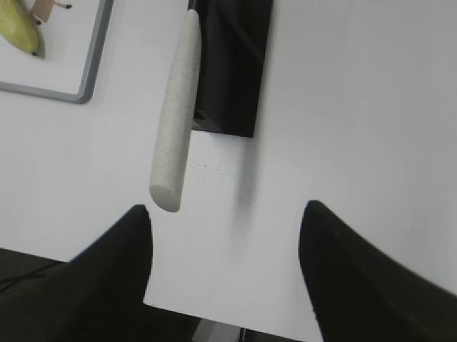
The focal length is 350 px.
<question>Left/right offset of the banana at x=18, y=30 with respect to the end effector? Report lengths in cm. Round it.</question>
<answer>left by 21 centimeters</answer>
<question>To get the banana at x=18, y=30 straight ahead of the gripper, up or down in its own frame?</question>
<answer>up</answer>
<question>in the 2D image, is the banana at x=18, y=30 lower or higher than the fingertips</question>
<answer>higher</answer>
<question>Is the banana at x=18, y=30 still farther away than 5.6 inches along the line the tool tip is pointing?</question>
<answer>yes</answer>
